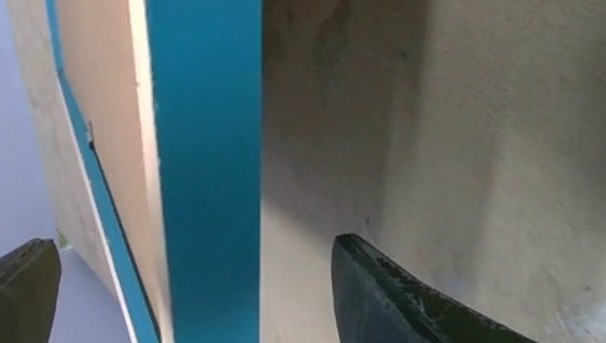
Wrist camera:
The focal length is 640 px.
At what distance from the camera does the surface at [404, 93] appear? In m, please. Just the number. 0.205
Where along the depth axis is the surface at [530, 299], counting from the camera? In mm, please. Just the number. 194
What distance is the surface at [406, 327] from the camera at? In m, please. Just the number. 0.096
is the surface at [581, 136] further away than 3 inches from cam Yep.
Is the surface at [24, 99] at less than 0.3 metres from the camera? Nope.
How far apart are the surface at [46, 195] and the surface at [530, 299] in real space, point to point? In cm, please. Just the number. 58.7
